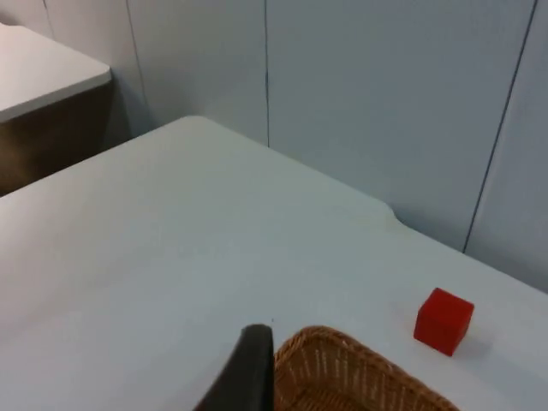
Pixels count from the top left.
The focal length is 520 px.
Tell me how far into the scene the red cube sits, measured from the camera. (Unit: cm) Answer in JSON. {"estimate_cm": 59.4}
Camera distance of the spot at pixel column 43, row 76, in cm? Answer in JSON. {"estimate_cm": 121.1}
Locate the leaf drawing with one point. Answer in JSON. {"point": null}
Estimate the true distance between the spot at pixel column 58, row 32 and the spot at pixel column 120, row 304. (Unit: cm) Answer in JSON. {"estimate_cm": 95.1}
